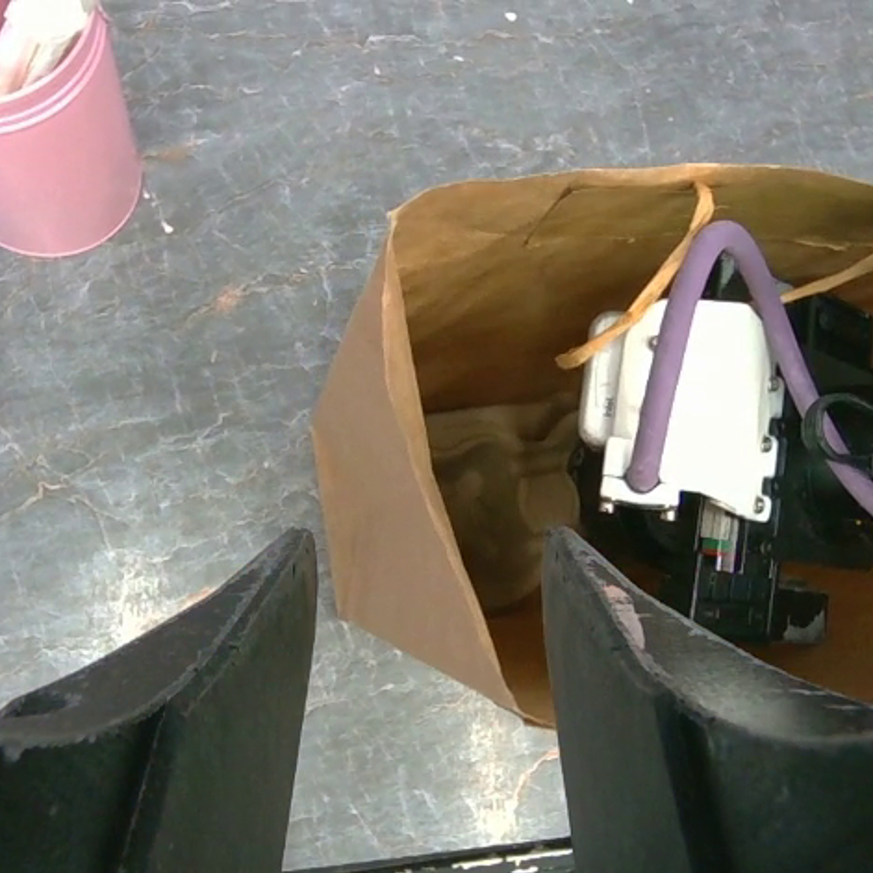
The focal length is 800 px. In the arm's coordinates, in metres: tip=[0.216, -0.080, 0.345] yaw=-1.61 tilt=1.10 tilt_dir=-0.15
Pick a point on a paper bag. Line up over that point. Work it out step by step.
Paper bag: pixel (486, 399)
Spot straight below the gripper: (308, 592)
Error right in the image ≈ 0.091 m
Error up in the image ≈ 0.105 m
Image right, in the arm's axes = (cos(yaw), sin(yaw)) = (cos(-1.61), sin(-1.61)) = (-0.039, -0.999)
Image up, in the arm's axes = (-sin(yaw), cos(yaw)) = (0.999, -0.039)
Move = error right · image right + error up · image up = 0.091 · (-0.039, -0.999) + 0.105 · (0.999, -0.039) = (0.101, -0.095) m
Goal = tip + move = (0.216, -0.080) + (0.101, -0.095) = (0.317, -0.175) m
Length of the move = √(0.101² + (-0.095)²) = 0.139 m
Already lined up (within 0.02 m)? 0.139 ≥ 0.02, so no
